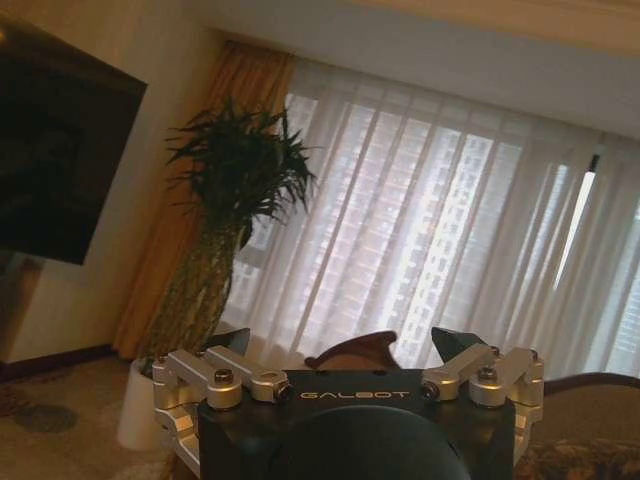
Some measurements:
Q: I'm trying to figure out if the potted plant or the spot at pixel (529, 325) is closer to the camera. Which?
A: the potted plant
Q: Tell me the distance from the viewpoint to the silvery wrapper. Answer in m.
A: silvery wrapper not visible
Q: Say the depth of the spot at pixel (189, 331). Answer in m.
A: 1.86 meters
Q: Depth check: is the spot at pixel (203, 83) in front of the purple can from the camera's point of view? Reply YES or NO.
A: no purple can in view
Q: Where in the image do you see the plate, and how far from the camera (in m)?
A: not in this picture
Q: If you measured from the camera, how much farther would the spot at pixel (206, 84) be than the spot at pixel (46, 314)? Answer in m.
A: 0.56 meters
